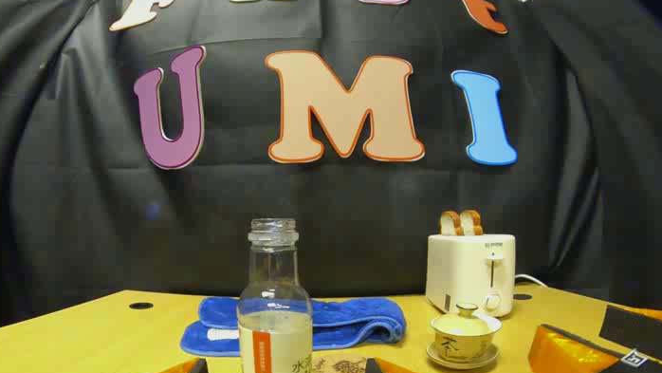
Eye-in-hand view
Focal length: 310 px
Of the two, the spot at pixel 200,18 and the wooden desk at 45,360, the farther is the spot at pixel 200,18.
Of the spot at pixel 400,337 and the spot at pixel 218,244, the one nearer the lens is the spot at pixel 400,337.
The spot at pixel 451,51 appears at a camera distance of 75 cm.
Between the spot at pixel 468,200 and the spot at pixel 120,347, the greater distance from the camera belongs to the spot at pixel 468,200.
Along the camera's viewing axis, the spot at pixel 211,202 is 67 cm out.
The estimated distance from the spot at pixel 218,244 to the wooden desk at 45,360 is 49 cm.
